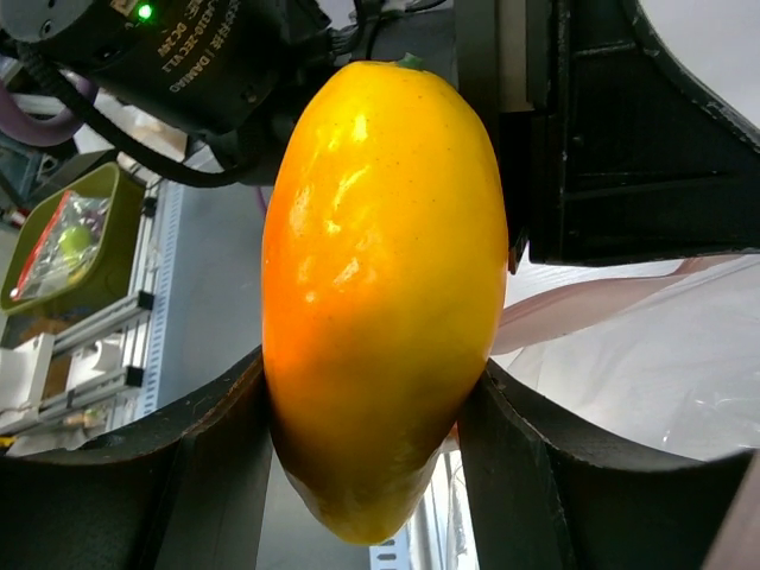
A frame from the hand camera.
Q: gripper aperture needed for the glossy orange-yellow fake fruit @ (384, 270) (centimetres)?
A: 5.0 centimetres.
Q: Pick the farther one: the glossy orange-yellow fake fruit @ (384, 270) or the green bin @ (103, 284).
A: The green bin.
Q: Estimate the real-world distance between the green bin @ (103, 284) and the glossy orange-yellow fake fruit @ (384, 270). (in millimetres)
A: 960 millimetres.
